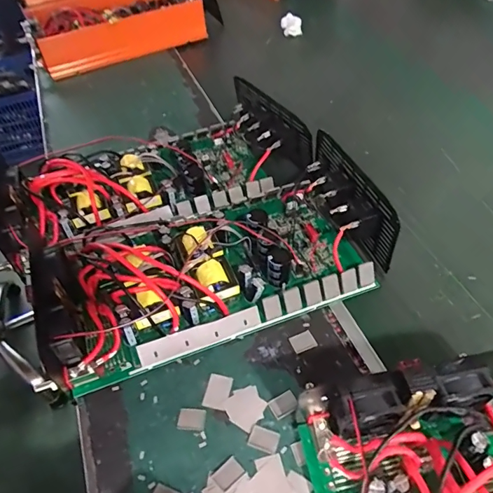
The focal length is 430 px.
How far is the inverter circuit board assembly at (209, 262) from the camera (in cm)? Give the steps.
Edge pixels: (35, 327), (389, 201)
Real span ≈ 41.9 cm
Apparent span = sqrt((389 - 35)^2 + (327 - 201)^2) = 376 px
Depth = focal length * real span / apparent span = 430 * 41.9 / 376 = 47.9 cm
